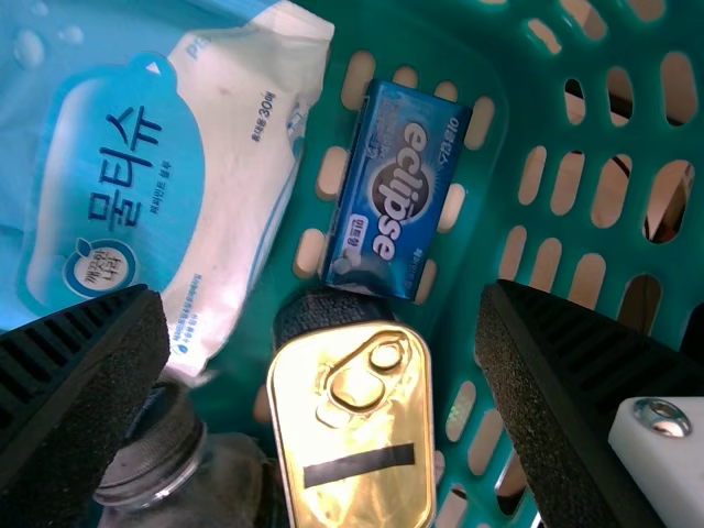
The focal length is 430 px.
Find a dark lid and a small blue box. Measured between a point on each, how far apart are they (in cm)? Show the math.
Dark lid: pixel (154, 449), depth ≈ 13.9 cm
Small blue box: pixel (396, 186), depth ≈ 15.7 cm
Gap across the image ≈ 12.0 cm
Depth gap = 15.7 - 13.9 = 1.8 cm
Straight-line distance = √(gap across the image² + depth gap²) = √(12.0² + 1.8²) = 12.1 cm
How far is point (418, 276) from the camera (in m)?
0.168
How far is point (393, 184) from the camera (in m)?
0.157
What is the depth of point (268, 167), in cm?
13.0
